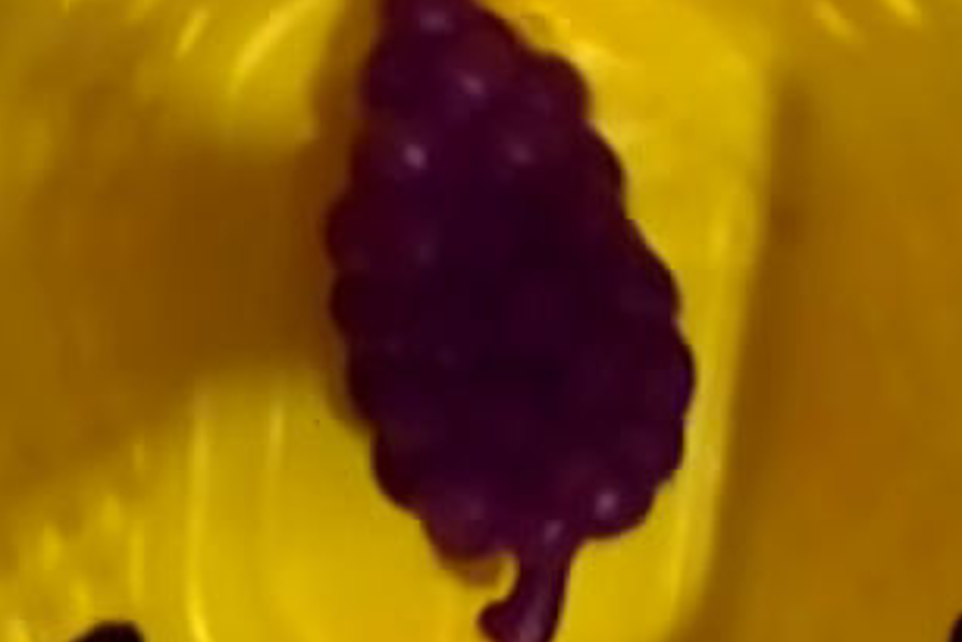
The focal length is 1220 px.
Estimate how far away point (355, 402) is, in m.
0.254
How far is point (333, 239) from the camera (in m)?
0.251
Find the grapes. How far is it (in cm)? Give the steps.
Pixel: (502, 336)
Edges: (346, 367), (640, 234)
Size in the image = √((640 - 346)² + (367 - 234)²) = 323 px
Physical size ≈ 6.7 cm
Depth = focal length × physical size / size in the image = 1220 × 6.7 / 323 = 25.3 cm
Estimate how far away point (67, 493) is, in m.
0.230
